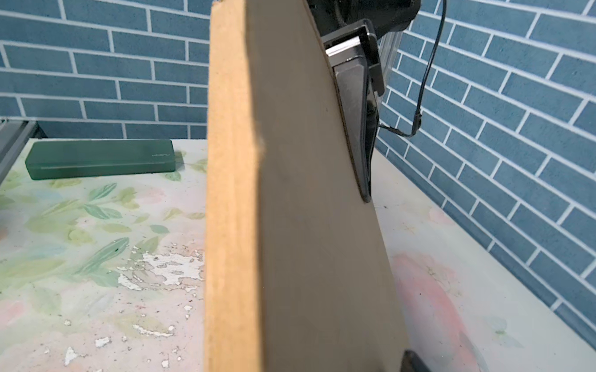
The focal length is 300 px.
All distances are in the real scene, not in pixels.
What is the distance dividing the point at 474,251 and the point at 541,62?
11.72 inches

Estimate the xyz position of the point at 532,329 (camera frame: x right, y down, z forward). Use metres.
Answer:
(0.318, 0.181, 0.385)

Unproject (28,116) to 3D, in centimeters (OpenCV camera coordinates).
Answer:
(-49.5, -11.9, 58.5)

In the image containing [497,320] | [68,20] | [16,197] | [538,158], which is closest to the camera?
[497,320]

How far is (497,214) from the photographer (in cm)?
52.4

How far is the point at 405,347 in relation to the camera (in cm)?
18.8

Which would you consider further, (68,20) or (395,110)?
(395,110)

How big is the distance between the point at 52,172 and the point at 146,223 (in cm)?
17.2

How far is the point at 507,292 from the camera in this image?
17.09 inches

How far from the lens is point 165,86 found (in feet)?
2.09

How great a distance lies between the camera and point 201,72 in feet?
2.12

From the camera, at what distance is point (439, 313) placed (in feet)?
1.26

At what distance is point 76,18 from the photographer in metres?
0.54

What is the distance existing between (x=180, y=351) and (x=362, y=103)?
27.4 cm

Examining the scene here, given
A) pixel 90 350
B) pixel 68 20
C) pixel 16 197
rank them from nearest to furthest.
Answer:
pixel 90 350
pixel 16 197
pixel 68 20

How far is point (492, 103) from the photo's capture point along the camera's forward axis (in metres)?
0.53

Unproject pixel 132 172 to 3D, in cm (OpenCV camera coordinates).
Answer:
(-26.9, -2.0, 50.9)

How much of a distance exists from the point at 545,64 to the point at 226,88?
566 millimetres

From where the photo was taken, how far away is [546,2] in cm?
44.3

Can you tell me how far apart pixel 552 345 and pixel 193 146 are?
2.149 ft

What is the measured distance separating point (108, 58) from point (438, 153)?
2.213ft

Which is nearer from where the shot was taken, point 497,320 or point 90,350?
point 90,350

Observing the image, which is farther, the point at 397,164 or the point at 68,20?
the point at 397,164
